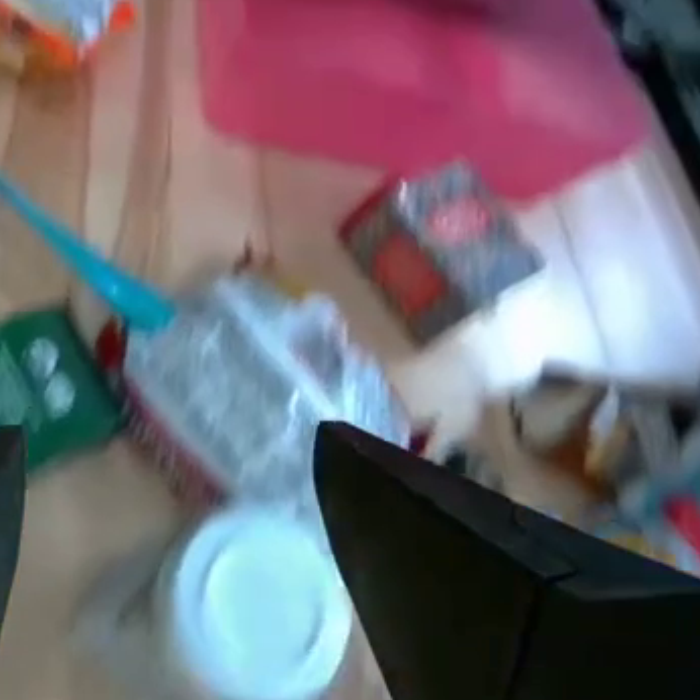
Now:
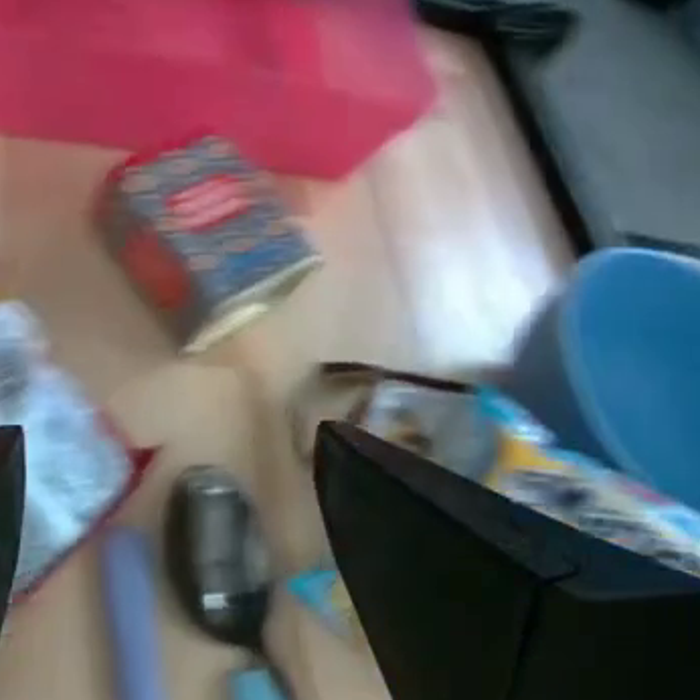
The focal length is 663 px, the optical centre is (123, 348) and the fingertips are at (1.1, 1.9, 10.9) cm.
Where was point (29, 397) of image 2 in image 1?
[344, 376]
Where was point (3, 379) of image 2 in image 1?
[323, 359]
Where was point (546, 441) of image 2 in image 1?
out of view
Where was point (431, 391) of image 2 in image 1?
[645, 393]
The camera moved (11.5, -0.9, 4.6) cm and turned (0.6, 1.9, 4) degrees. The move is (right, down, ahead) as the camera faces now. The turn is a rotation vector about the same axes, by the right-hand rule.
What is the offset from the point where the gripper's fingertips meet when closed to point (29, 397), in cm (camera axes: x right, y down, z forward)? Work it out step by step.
In image 1: (344, 376)
Lens distortion: small
With the camera's turn undone = (344, 376) rotated by (-0.6, -1.9, -4) degrees = (322, 368)
Shift in x = 322 - 29 = 293 px
Pixels from centre = 322 - 123 = 199 px
Depth = (focal length * move right - pixels from centre * move ahead) / shift = (663 * 11.5 - 199 * 4.6) / 293 = (7624.5 - 915.4) / 293 = 6709.1 / 293 = 22.9 cm
Right of the camera = (x - centre x) * depth / focal length = (29 - 123) * 22.9 / 663 = -3.2 cm
Down from the camera = (y - centre y) * depth / focal length = (397 - 348) * 22.9 / 663 = 1.7 cm
From the fingertips = (right, down, depth) - fingertips = (-3.2, 1.7, 22.9) - (1.1, 1.9, 10.9) = (-4.3, -0.2, 12.0) cm
Would closing now pinch that exact spot? no
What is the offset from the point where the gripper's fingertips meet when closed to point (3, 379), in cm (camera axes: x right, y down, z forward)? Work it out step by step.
In image 1: (323, 359)
Lens distortion: small
With the camera's turn undone = (323, 359) rotated by (-0.6, -1.9, -4) degrees = (300, 353)
Shift in x = 300 - 3 = 297 px
Pixels from centre = 300 - 123 = 177 px
Depth = (focal length * move right - pixels from centre * move ahead) / shift = (663 * 11.5 - 177 * 4.6) / 297 = (7624.5 - 814.2) / 297 = 6810.3 / 297 = 22.9 cm
Right of the camera = (x - centre x) * depth / focal length = (3 - 123) * 22.9 / 663 = -4.1 cm
Down from the camera = (y - centre y) * depth / focal length = (379 - 348) * 22.9 / 663 = 1.1 cm
From the fingertips = (right, down, depth) - fingertips = (-4.1, 1.1, 22.9) - (1.1, 1.9, 10.9) = (-5.2, -0.8, 12.0) cm
Would closing now pinch that exact spot? no
